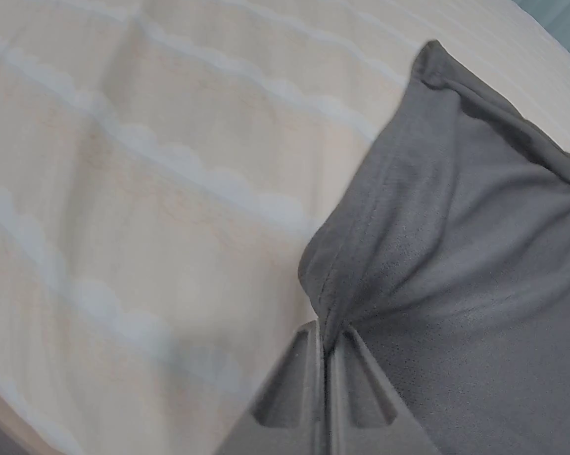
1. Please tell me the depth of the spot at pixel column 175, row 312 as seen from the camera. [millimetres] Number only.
103
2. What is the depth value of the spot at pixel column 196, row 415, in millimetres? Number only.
93
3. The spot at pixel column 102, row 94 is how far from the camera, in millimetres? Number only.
124
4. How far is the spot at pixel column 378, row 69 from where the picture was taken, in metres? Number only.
0.17
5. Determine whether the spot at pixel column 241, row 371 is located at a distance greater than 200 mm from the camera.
no
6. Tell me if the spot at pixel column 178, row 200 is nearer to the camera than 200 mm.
yes
